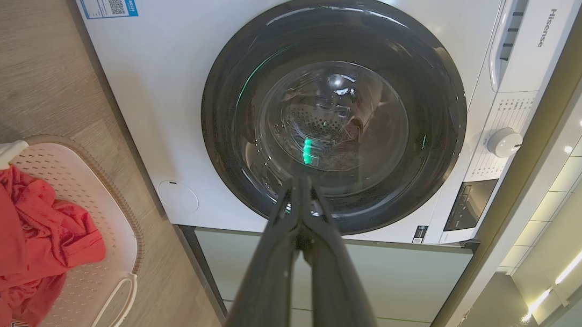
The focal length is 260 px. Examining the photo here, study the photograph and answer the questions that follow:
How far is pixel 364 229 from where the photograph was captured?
0.585 metres

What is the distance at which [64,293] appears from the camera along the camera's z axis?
44.4 cm

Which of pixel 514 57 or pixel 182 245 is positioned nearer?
pixel 514 57

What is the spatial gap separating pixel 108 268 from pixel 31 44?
393 millimetres

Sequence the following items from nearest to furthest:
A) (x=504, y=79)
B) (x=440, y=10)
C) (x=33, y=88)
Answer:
(x=440, y=10)
(x=504, y=79)
(x=33, y=88)

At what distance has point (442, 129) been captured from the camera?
1.387 feet

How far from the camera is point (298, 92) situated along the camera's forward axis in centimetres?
48.5

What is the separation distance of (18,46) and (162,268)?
635mm

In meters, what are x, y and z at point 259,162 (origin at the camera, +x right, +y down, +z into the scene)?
(-0.065, -0.002, 0.550)

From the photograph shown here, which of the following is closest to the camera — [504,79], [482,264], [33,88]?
[504,79]

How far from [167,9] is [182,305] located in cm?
89.8

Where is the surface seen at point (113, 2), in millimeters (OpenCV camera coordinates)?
(-302, -273, 440)

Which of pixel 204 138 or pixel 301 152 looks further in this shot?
pixel 301 152

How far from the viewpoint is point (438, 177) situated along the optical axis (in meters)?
0.479

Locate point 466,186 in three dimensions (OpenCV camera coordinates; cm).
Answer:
(35.8, 4.7, 51.5)

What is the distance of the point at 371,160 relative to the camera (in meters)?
0.532

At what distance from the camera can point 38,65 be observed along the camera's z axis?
434 millimetres

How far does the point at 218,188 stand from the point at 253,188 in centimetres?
11.6

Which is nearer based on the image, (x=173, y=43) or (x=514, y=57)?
(x=514, y=57)

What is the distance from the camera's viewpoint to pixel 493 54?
365mm

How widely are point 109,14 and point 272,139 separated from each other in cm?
35.9

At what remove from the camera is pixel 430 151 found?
458 millimetres

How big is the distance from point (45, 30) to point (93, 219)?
0.330 m
